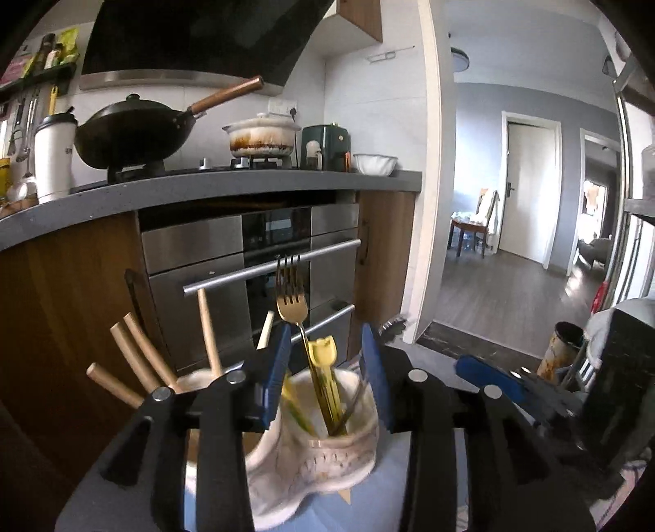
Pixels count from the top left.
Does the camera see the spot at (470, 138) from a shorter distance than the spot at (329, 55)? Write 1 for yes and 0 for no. 0
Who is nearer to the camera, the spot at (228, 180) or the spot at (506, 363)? the spot at (228, 180)
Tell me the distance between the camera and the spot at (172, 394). roughly 6.6 centimetres
